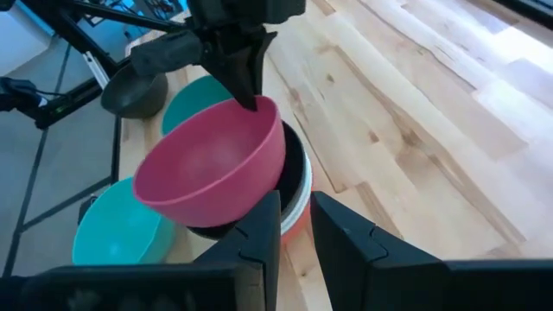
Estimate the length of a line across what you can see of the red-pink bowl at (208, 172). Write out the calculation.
Physical size ≈ 13.6 cm
Edges: (164, 214), (275, 107)
Size in the image = √((275 − 164)² + (214 − 107)²) = 154 px
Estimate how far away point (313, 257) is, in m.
0.34
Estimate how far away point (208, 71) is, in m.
0.27
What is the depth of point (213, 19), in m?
0.23
